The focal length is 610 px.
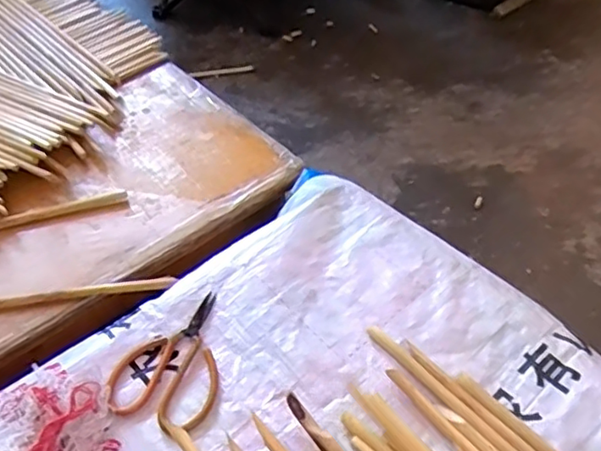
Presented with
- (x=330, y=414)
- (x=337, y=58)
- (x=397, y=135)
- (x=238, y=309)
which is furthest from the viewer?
(x=337, y=58)

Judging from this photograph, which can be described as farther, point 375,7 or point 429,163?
point 375,7

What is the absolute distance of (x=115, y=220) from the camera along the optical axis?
25.80 inches

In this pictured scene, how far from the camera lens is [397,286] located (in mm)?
532

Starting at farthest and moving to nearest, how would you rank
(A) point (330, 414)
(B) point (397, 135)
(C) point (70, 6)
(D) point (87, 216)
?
(B) point (397, 135)
(C) point (70, 6)
(D) point (87, 216)
(A) point (330, 414)

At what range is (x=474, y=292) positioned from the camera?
1.734 feet

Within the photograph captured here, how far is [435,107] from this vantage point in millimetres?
1148

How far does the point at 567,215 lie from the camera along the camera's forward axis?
97.8 cm

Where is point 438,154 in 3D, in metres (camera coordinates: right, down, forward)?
(0.242, -0.124, 1.062)

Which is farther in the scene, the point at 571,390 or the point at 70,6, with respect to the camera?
the point at 70,6

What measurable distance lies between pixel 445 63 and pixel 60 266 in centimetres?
90.4

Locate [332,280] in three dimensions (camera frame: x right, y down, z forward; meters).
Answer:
(0.029, 0.049, 0.540)

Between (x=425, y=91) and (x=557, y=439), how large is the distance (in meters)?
0.847

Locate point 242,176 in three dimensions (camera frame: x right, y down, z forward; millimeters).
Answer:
(-67, -56, 701)

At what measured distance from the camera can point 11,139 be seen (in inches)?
26.14

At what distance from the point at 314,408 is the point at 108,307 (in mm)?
250

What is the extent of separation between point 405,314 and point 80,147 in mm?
430

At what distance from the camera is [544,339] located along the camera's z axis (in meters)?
0.498

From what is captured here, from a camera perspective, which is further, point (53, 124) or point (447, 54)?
point (447, 54)

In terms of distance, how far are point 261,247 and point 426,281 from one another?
0.151m

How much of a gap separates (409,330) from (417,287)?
0.044 metres

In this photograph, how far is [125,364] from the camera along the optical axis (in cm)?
47.9

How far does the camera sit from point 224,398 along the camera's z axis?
0.464 meters
